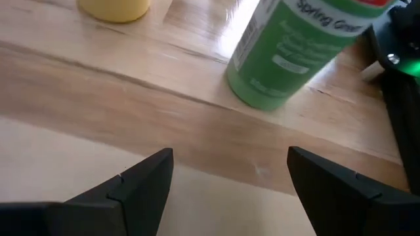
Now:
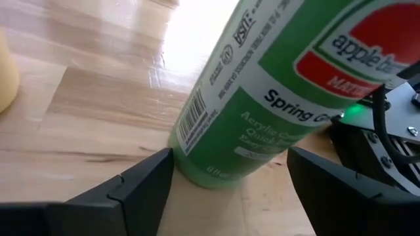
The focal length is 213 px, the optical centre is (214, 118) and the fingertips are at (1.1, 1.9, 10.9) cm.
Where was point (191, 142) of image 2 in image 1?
[242, 58]
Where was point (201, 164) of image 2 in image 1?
[246, 77]
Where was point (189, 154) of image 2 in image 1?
[240, 69]
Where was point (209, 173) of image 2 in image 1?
[251, 86]
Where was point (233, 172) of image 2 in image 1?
[272, 86]
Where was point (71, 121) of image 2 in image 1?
[175, 28]
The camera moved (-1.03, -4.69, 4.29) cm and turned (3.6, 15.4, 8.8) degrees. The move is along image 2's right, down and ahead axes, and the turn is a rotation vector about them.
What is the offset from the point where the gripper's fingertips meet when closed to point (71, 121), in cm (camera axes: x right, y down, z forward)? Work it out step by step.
Same point in image 1: (175, 28)
Lens distortion: small
With the camera's turn undone = (175, 28) rotated by (-3.6, -15.4, -8.8) degrees = (99, 47)
Parallax in y = 47 - 121 = -74 px
Pixels from centre = 47 - 118 = -71 px
Depth = (focal length × move down - pixels from centre × move ahead) / parallax = (213 × (-4.69) - (-71) × 4.29) / (-74) = (-998.97 - (-304.59)) / (-74) = -694.38 / (-74) = 9.4 cm
Right of the camera = (x - centre x) × depth / focal length = (71 - 214) × 9.4 / 213 = -6.3 cm
Down from the camera = (y - centre y) × depth / focal length = (121 - 118) × 9.4 / 213 = 0.1 cm
From the fingertips = (right, down, depth) - fingertips = (-6.3, 0.1, 9.4) - (1.1, 1.9, 10.9) = (-7.4, -1.8, -1.5) cm
Would the fingertips close on that exact spot? no
